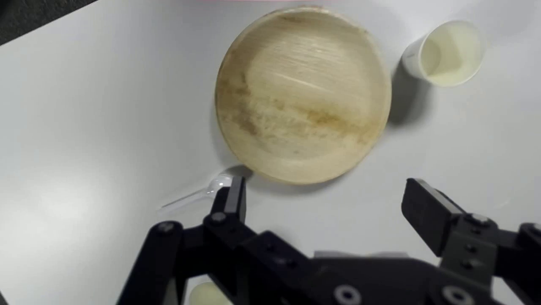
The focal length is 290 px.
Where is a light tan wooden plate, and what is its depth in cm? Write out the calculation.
Position in the image: (303, 83)
Endpoints: (266, 176), (337, 16)
Size in the image = sqrt((337 - 266)^2 + (176 - 16)^2) = 175 px
Actual size ≈ 25.1 cm
Depth = focal length * actual size / size in the image = 290 * 25.1 / 175 = 41.6 cm
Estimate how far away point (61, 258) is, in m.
0.580
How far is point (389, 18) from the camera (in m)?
0.426
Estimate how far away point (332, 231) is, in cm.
51.7
